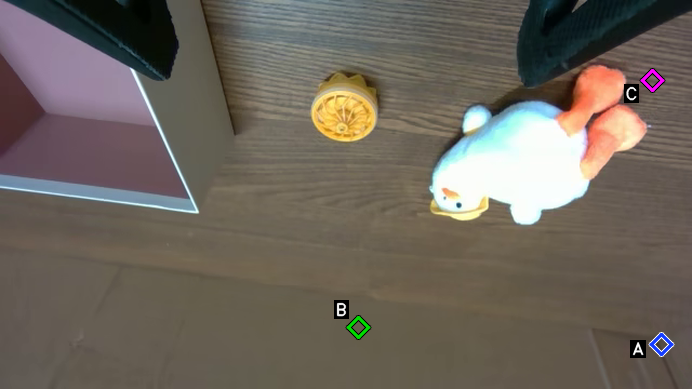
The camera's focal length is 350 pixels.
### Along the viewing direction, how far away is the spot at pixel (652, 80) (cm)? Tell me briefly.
24.5 cm from the camera.

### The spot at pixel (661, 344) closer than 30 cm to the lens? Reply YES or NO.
NO.

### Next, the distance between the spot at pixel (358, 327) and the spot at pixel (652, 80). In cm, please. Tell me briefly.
47.5 cm or so.

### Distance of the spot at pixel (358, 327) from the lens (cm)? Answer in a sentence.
That's 56.1 cm.

